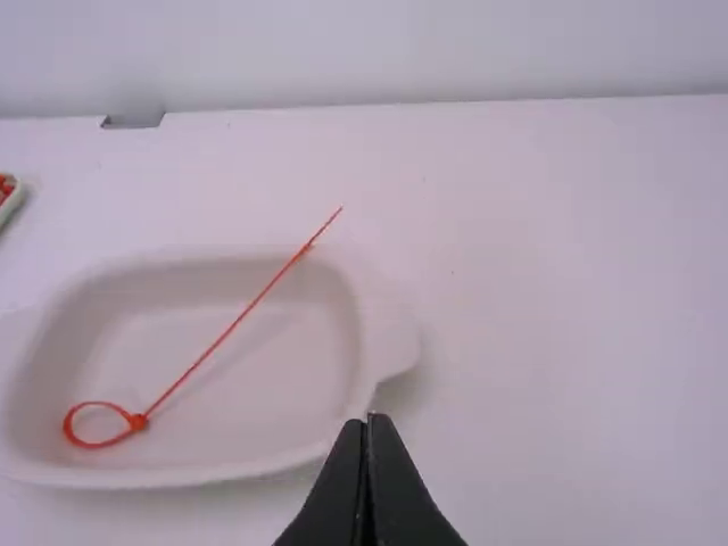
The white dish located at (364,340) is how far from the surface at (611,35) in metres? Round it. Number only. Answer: 0.46
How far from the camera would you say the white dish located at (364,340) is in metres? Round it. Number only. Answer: 0.24
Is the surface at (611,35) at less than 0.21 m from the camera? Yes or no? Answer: no
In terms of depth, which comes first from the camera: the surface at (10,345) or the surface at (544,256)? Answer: surface at (10,345)
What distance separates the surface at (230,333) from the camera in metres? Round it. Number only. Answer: 0.29
